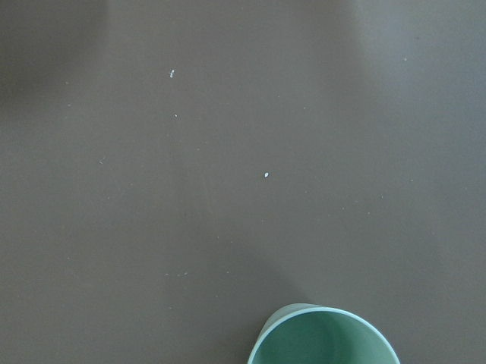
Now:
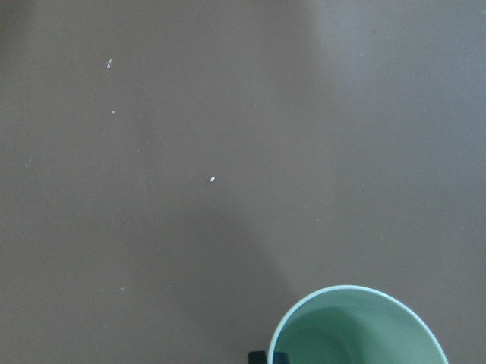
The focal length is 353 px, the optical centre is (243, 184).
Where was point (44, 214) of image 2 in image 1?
[116, 206]
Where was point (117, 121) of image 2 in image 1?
[179, 123]
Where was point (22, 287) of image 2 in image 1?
[95, 272]
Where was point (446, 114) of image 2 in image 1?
out of view
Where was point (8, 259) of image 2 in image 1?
[84, 247]
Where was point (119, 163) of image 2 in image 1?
[182, 160]
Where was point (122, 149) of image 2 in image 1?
[184, 147]
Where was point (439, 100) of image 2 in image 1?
out of view
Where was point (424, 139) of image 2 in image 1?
out of view
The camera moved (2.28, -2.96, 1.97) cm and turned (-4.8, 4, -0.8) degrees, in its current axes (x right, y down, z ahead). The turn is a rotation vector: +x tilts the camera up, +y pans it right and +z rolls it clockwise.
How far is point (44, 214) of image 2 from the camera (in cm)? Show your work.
In image 1: (116, 206)
Lens distortion: small
With the camera's turn undone = (116, 206) rotated by (4.8, -4, 0.8) degrees = (88, 175)
Shift in x = 88 - 44 = 44 px
Pixels from centre = 88 - 243 = -155 px
Depth = (focal length * move right - pixels from centre * move ahead) / shift = (353 * 2.28 - (-155) * 1.97) / 44 = (804.84 - (-305.35)) / 44 = 1110.19 / 44 = 25.2 cm
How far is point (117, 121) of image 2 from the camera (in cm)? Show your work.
In image 1: (179, 123)
Lens distortion: small
With the camera's turn undone = (179, 123) rotated by (4.8, -4, 0.8) degrees = (153, 90)
Shift in x = 153 - 117 = 36 px
Pixels from centre = 153 - 243 = -90 px
Depth = (focal length * move right - pixels from centre * move ahead) / shift = (353 * 2.28 - (-90) * 1.97) / 36 = (804.84 - (-177.3)) / 36 = 982.14 / 36 = 27.3 cm
